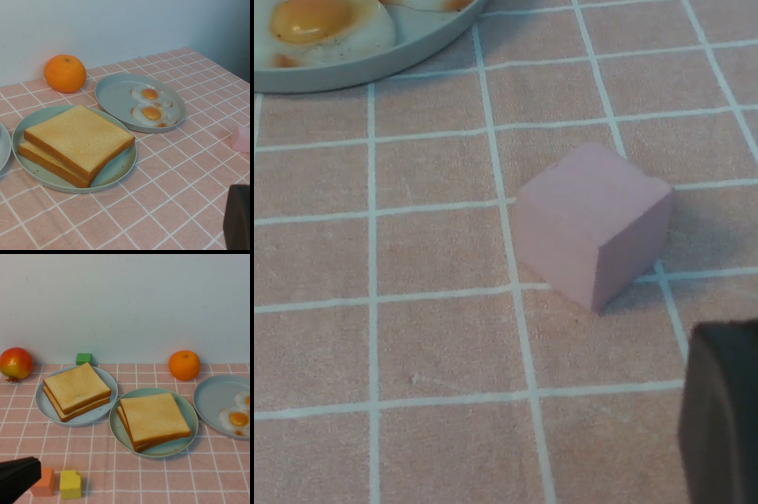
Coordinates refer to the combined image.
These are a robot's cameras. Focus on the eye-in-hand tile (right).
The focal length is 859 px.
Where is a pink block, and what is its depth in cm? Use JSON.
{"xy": [591, 223], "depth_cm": 25.7}
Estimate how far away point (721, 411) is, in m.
0.091
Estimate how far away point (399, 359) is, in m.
0.271
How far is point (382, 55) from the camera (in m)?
0.353
